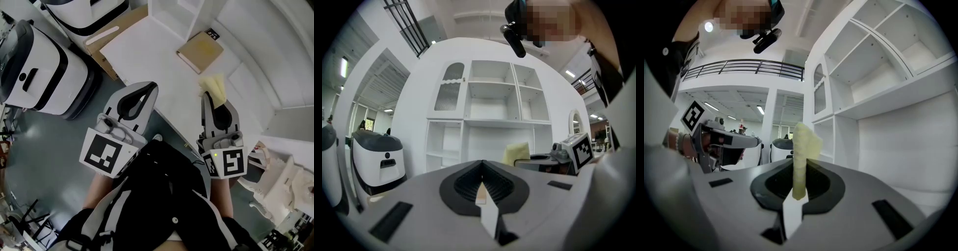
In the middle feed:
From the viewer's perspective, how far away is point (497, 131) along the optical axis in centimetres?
74.6

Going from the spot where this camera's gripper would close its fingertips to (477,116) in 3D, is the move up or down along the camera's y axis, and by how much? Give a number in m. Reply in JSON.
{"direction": "up", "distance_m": 0.144}

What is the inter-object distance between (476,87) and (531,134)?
0.76 meters

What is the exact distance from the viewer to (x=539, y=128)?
2.042 feet

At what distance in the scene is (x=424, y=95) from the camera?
34.59 inches

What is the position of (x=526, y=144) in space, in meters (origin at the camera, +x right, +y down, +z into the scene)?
(0.119, 0.048, 0.170)

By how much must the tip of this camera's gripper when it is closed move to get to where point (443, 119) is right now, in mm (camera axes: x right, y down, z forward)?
(-273, -92, 391)

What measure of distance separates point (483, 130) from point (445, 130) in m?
0.41

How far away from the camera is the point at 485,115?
0.76 metres

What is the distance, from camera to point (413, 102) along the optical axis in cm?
86.7

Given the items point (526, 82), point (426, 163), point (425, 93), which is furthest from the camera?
point (425, 93)

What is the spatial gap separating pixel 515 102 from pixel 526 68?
1.626 ft

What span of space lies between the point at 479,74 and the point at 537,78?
66.4 centimetres

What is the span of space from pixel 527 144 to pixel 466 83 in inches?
22.84

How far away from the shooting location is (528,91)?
59.1cm

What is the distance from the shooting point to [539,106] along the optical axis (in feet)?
1.98

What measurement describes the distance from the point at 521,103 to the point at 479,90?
394mm

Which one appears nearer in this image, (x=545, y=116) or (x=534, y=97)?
(x=545, y=116)

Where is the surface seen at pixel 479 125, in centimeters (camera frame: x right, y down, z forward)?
(-0.8, 0.0, 66.2)

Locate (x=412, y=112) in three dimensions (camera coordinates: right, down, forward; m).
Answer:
(-0.956, -0.175, 0.834)

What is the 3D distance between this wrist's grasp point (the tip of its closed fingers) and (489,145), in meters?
0.63

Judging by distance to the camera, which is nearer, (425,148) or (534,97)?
(425,148)

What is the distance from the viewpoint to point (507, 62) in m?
0.61

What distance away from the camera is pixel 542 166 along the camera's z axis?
0.12 metres

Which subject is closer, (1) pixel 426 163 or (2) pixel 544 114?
(1) pixel 426 163

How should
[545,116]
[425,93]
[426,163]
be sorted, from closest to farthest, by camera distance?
[426,163], [545,116], [425,93]

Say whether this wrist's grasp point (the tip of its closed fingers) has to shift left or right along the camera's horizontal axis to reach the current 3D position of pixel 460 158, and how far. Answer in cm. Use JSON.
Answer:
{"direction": "left", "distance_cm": 13.4}
